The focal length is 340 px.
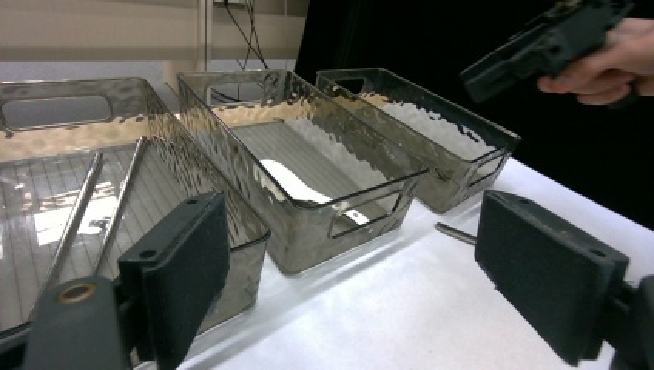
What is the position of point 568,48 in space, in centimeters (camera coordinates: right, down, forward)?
(20.8, -11.8, 28.6)

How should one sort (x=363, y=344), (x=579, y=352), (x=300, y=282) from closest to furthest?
(x=579, y=352) → (x=363, y=344) → (x=300, y=282)

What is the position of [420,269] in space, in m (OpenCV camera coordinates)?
(0.089, 0.080, 0.319)

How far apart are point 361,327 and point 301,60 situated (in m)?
1.601

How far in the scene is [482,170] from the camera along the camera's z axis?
402 millimetres

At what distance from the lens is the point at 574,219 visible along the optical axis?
0.457 meters

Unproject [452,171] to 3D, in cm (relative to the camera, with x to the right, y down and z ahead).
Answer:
(13.9, -1.5, 36.9)

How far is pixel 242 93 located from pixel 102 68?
139.2cm

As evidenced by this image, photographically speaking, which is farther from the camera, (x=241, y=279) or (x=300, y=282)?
(x=300, y=282)

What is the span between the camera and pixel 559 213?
460mm

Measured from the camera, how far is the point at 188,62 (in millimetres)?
1643

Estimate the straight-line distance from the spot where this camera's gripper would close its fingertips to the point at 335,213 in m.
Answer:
0.146

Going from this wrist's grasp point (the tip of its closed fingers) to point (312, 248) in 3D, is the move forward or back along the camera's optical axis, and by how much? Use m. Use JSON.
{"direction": "forward", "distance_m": 0.158}

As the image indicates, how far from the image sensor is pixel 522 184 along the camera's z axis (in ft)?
1.659

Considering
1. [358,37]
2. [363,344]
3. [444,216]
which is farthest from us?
[358,37]

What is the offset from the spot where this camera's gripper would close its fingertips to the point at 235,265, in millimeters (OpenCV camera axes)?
(-65, 41, 88)

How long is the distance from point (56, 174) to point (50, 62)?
1.455m

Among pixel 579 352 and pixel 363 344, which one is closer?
pixel 579 352

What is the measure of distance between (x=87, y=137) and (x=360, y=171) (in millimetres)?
298

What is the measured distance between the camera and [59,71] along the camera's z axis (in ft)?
4.564

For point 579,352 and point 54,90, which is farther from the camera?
point 54,90

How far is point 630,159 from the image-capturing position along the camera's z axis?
0.734 metres

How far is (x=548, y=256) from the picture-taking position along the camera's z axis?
0.074 metres

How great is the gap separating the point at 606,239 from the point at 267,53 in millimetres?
1768

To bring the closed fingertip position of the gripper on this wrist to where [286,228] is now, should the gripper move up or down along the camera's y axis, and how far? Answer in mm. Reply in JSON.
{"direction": "down", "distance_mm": 26}

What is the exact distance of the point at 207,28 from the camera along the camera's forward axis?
159.1cm

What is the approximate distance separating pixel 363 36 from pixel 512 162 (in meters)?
0.964
